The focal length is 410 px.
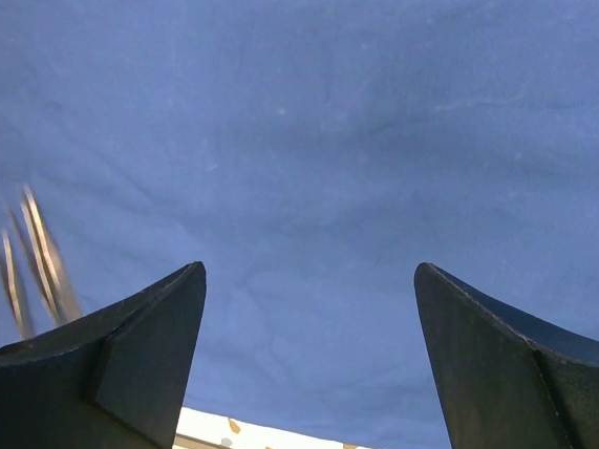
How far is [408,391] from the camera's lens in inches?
10.72

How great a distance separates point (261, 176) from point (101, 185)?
0.382 ft

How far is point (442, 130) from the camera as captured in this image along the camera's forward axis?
20.1 centimetres

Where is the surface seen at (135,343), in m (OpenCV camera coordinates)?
(-0.036, 0.026, 0.092)

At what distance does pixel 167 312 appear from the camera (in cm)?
11.1

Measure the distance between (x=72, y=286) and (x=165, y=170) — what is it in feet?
0.476

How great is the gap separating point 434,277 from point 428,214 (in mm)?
101

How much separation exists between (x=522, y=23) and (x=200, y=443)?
40.2 cm

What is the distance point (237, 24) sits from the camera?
20.9 cm

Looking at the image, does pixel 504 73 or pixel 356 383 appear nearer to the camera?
pixel 504 73

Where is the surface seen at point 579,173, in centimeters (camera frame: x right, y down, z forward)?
(13.4, -2.4, 19.0)

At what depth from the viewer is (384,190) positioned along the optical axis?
0.222 meters

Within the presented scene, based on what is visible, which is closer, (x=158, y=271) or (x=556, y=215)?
(x=556, y=215)

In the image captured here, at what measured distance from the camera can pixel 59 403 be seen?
0.065 meters

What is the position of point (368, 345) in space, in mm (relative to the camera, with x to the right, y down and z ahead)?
(45, 79, 267)

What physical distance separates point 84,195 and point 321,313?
0.591 feet

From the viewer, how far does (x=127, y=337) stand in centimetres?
8.8

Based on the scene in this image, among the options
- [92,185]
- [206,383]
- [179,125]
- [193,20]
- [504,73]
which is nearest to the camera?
[504,73]

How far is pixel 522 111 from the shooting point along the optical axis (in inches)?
7.37

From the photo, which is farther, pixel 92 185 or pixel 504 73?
pixel 92 185

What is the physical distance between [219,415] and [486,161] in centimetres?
28.5

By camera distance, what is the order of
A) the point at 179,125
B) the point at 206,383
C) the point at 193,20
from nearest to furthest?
the point at 193,20, the point at 179,125, the point at 206,383

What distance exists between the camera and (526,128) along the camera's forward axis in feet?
0.621
